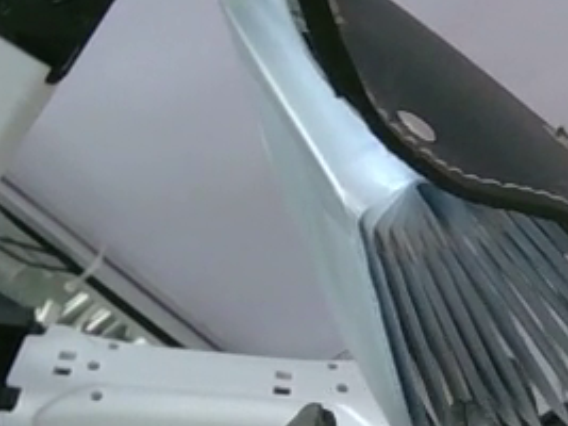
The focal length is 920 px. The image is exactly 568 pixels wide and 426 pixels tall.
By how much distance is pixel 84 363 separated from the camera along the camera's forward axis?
455 mm

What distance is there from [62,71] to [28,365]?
0.174 metres

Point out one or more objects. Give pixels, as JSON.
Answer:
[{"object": "grey pleats", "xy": [518, 305]}]

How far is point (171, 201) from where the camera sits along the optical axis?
76.1 centimetres

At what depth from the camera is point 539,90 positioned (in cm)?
69.7

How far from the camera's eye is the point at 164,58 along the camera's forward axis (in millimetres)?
699

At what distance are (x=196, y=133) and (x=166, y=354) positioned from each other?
295mm

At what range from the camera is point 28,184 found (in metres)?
0.760

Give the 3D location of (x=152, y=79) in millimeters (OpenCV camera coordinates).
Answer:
(-93, -96, 707)

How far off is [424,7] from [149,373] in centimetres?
35.6

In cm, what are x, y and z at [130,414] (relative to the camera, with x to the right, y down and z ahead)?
(-7.0, 9.4, 43.8)

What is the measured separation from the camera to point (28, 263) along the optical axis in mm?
761

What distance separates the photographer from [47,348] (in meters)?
0.460

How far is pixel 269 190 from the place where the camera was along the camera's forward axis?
29.54 inches
